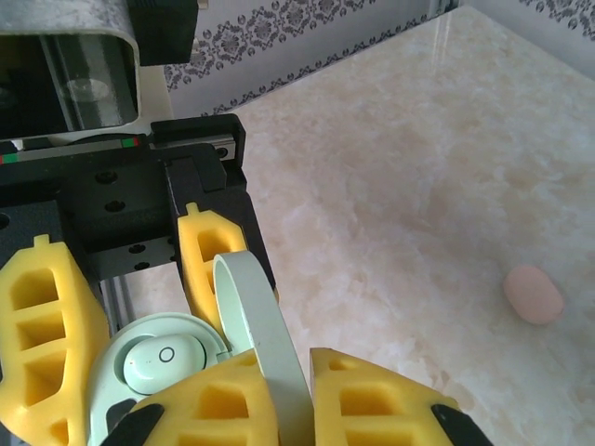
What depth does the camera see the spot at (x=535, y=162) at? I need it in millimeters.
Roughly 464 mm from the viewpoint.

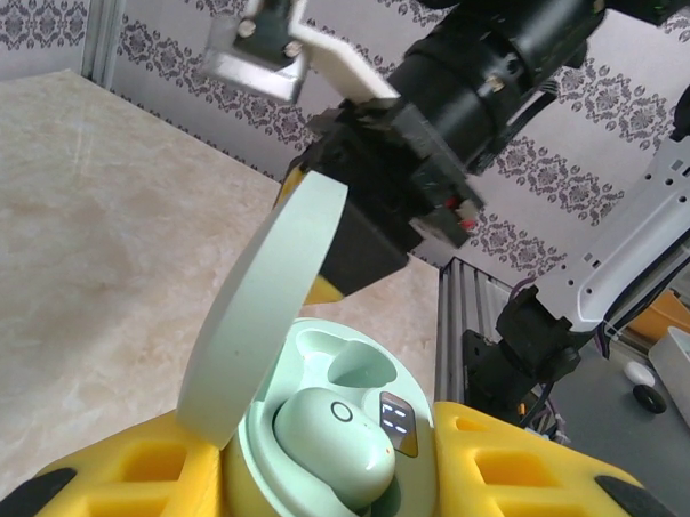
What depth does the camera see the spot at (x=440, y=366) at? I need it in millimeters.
Roughly 559 mm from the viewpoint.

